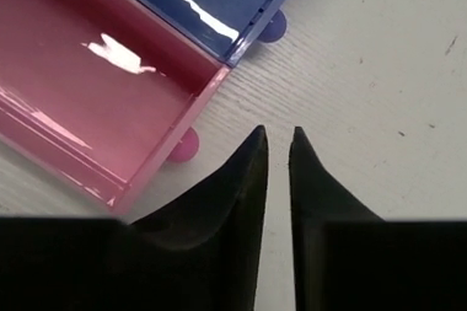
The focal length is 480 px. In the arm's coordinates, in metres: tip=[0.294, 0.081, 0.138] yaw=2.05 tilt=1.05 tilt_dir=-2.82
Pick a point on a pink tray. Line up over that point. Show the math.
Pink tray: at (23, 39)
Where the gripper would land: (228, 144)
Error right in the picture ≈ -0.107 m
Error up in the picture ≈ 0.051 m
Picture right, in the arm's axes = (cos(yaw), sin(yaw)) = (cos(2.05), sin(2.05)) = (-0.461, 0.887)
Picture up, in the arm's axes = (-sin(yaw), cos(yaw)) = (-0.887, -0.461)
Move = error right × picture right + error up × picture up = -0.107 × (-0.461, 0.887) + 0.051 × (-0.887, -0.461) = (0.004, -0.118) m
Goal = tip + move = (0.294, 0.081) + (0.004, -0.118) = (0.298, -0.037) m
Distance to move = √(0.004² + (-0.118)²) = 0.118 m
Lined up before moving (within 0.02 m)? 0.118 ≥ 0.02, so no
